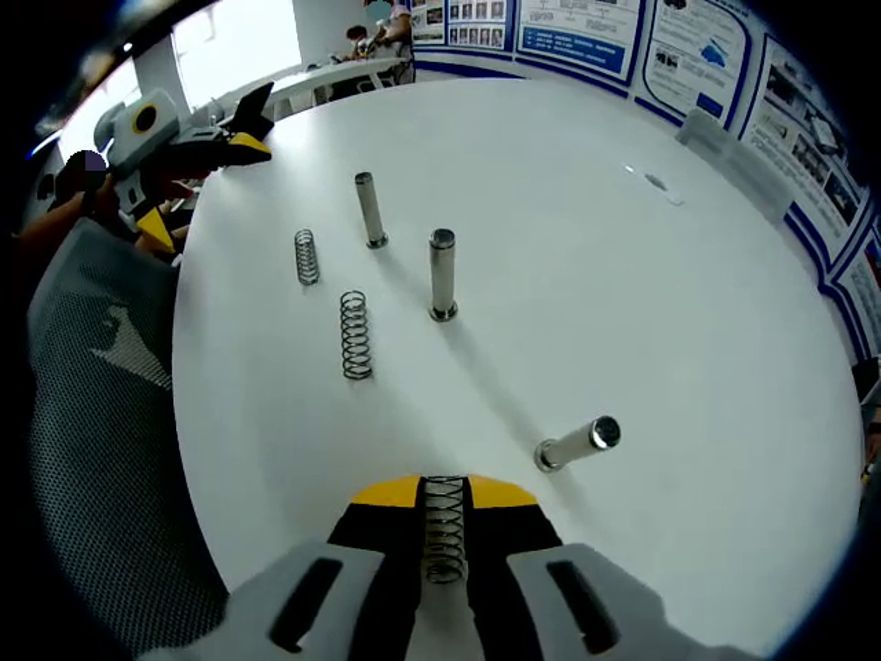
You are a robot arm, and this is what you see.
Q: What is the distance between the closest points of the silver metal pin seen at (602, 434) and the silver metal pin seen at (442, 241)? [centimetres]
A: 8.7
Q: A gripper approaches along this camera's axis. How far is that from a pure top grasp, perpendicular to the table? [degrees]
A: 31
